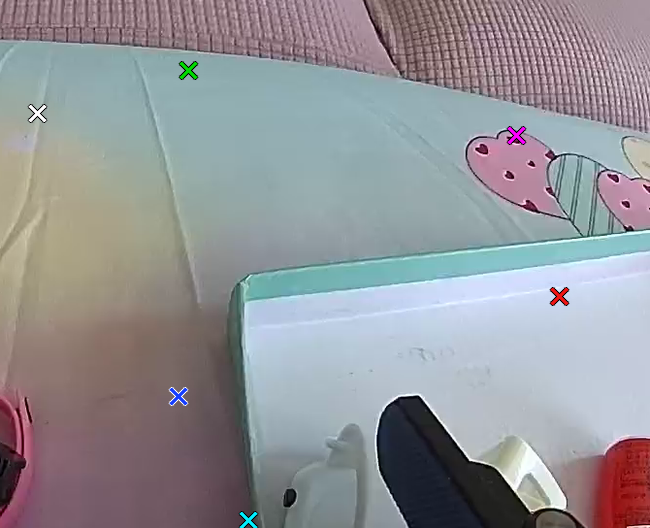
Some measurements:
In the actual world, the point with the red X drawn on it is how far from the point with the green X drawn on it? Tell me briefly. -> About 20.0 cm apart.
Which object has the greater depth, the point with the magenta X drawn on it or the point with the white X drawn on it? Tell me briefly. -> My answer is the point with the magenta X drawn on it.
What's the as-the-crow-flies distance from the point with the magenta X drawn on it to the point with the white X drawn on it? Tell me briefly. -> 24.2 cm or so.
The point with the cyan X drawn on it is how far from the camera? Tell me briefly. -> It's 16.5 cm away.
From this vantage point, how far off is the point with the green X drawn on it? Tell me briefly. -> The camera is 27.4 cm from the point with the green X drawn on it.
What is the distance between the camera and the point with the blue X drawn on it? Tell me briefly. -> 18.1 cm, roughly.
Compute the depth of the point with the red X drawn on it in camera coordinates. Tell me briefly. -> About 24.2 cm from the camera.
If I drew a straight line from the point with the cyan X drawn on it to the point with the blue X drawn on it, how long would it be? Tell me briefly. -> It comes to 4.6 cm.
